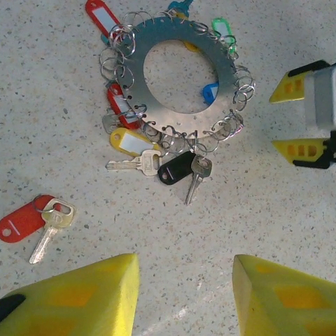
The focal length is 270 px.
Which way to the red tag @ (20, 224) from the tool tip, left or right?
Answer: Hmm, left.
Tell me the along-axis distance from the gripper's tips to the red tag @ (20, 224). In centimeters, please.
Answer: That'd be 9.9 cm.
